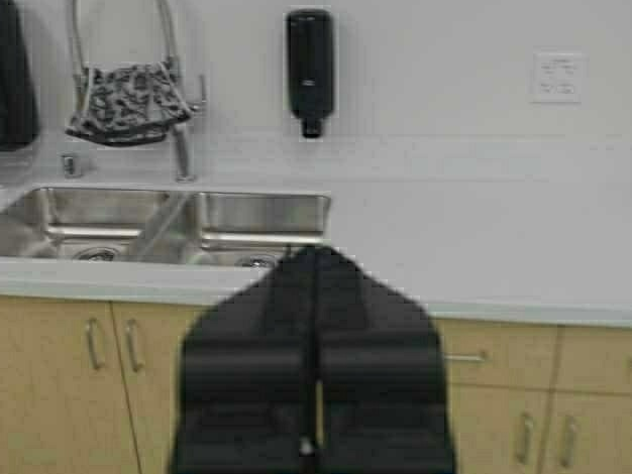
- depth from camera for point (x=394, y=235)
[centimeters] Number only.
= 122
- Point (x=112, y=463) and point (x=110, y=201): how much farther off is the second one? [centimeters] Number only.
= 21
- In the actual world, point (x=65, y=298) is how far from point (x=562, y=207)? [centimeters] Number only.
= 97
- what depth is point (x=65, y=298) at
[centimeters] Number only.
= 109
